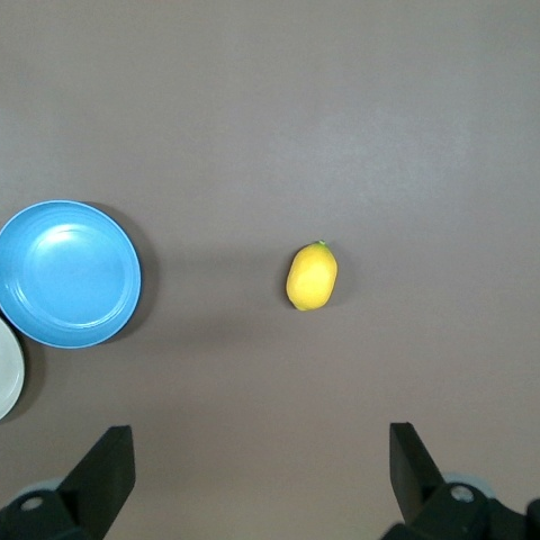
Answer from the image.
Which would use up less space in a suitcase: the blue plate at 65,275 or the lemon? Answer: the lemon
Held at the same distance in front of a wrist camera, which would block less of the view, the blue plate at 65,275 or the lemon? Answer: the lemon
